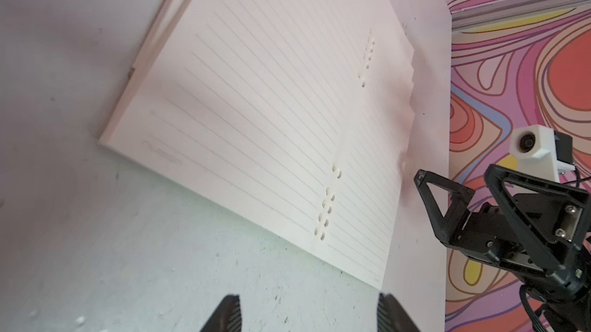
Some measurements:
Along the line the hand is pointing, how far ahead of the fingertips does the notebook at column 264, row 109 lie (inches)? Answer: 4.3 inches.
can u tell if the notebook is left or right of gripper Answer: Left.
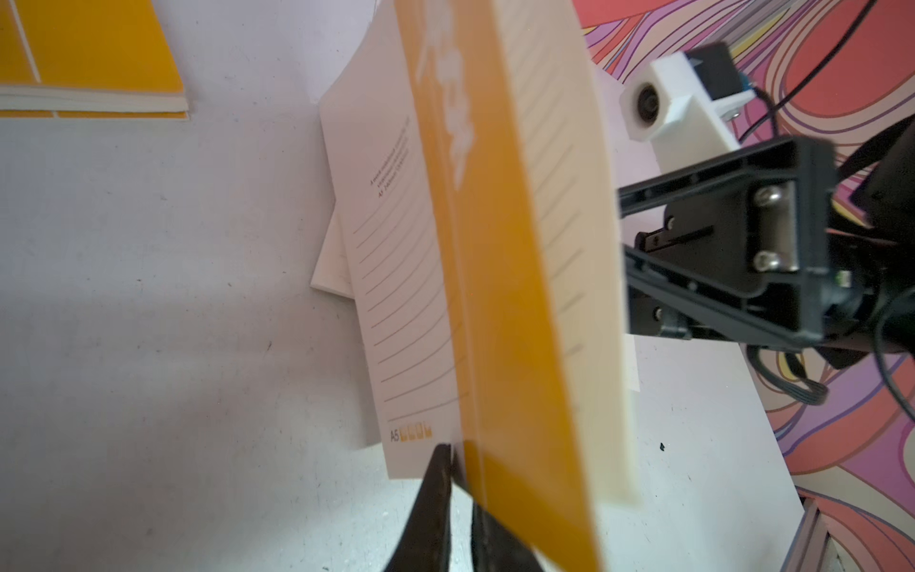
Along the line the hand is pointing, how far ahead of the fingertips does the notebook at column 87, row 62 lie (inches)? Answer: 3.5 inches.
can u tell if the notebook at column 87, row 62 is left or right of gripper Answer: Left.
